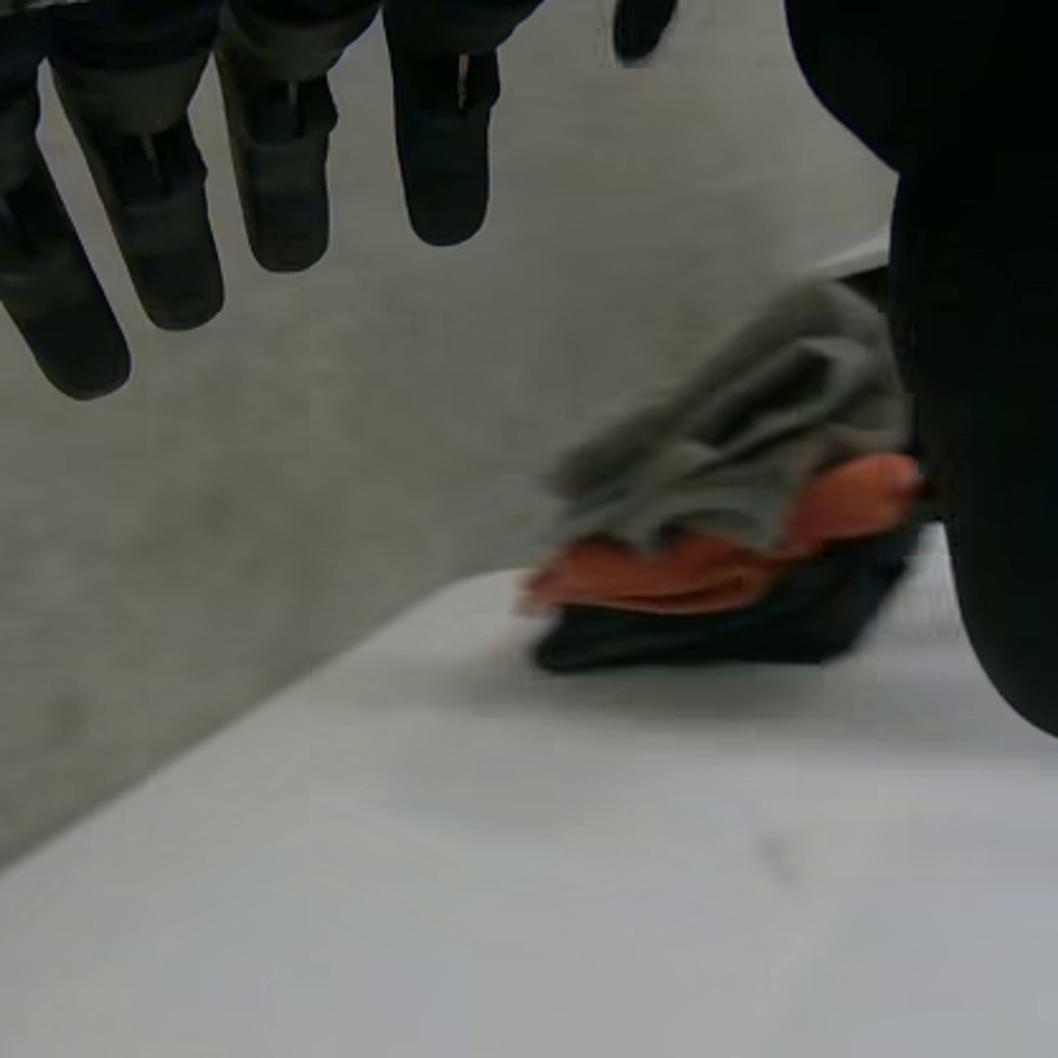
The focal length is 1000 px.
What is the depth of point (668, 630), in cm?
60.5
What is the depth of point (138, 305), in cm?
76.6
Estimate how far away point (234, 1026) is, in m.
0.416
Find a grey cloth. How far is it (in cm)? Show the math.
Location: (803, 394)
Edges: (687, 378), (787, 516)
Apparent size = sqrt((787 - 687)**2 + (516 - 378)**2) = 170 px
Real size ~ 9.9 cm
Depth = focal length * real size / apparent size = 1000 * 9.9 / 170 = 58.2 cm
